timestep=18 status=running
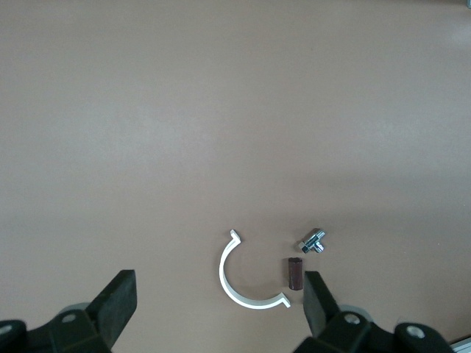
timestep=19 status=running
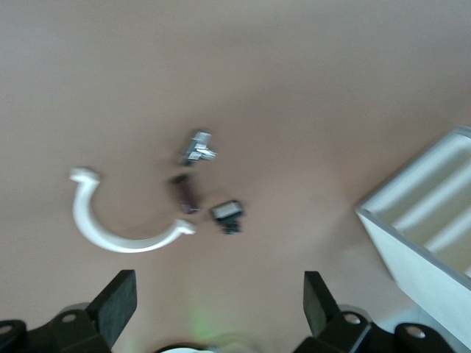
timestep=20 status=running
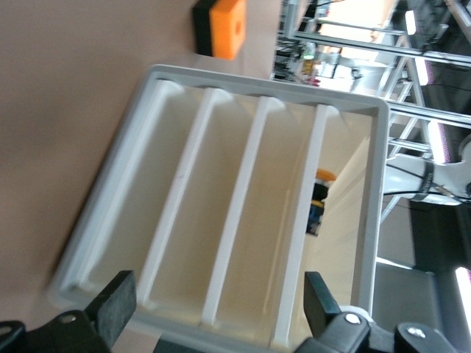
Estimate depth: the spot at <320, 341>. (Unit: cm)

The depth is 8.8cm.

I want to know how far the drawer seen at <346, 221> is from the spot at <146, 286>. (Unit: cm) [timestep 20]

Around 25.3cm.

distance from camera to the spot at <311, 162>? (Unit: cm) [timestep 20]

I'd say 29.8cm.

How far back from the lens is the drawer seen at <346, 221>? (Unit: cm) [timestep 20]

Depth: 37.1cm.

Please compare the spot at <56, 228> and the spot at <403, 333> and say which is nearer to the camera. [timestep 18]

The spot at <403, 333> is closest.

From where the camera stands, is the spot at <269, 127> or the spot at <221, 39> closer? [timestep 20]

That's the spot at <269, 127>.

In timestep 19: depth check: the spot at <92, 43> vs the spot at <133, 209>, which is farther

Looks like the spot at <133, 209>.

